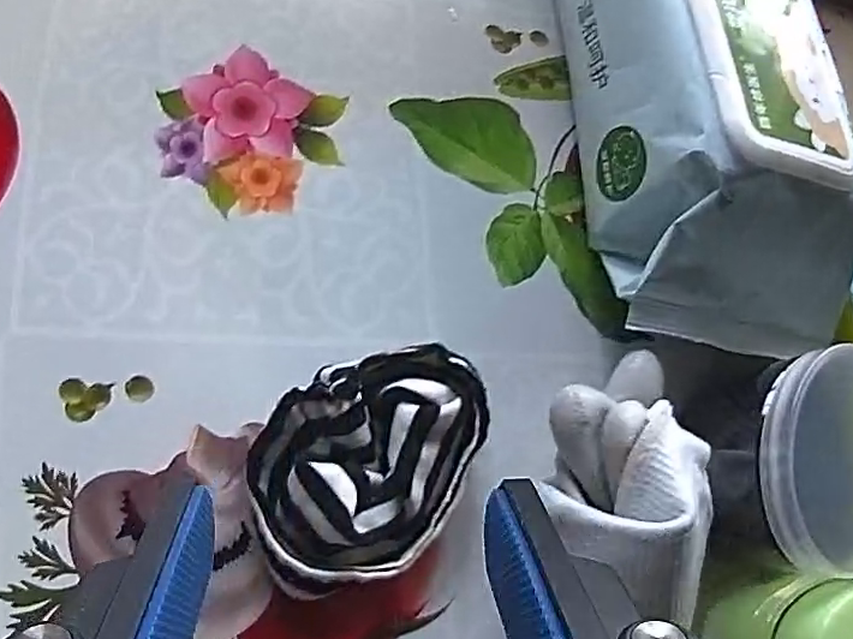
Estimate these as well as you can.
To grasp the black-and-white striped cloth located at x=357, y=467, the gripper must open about 6.1 cm.
